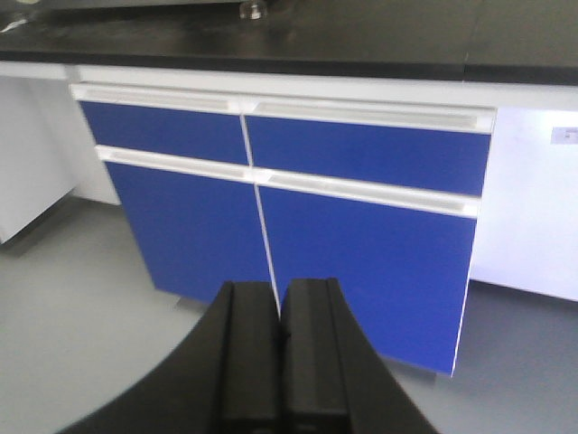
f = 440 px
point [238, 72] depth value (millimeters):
708
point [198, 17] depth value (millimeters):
898
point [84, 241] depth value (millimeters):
1587
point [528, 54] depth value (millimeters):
550
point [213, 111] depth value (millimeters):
791
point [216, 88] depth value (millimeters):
751
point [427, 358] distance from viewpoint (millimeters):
936
